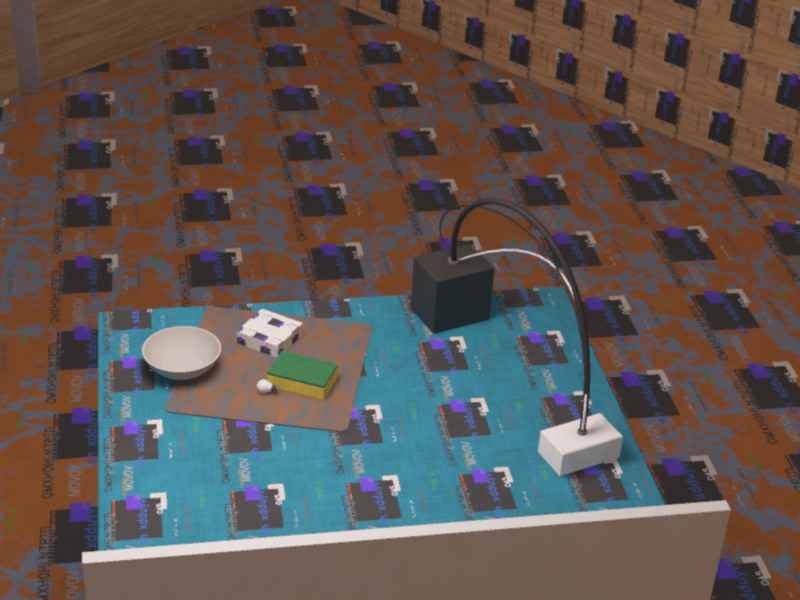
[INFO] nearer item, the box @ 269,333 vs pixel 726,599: box @ 269,333
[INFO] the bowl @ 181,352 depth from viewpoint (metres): 2.59
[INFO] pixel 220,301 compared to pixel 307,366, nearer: pixel 307,366
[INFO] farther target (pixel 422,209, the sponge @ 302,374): pixel 422,209
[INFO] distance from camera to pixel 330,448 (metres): 2.41
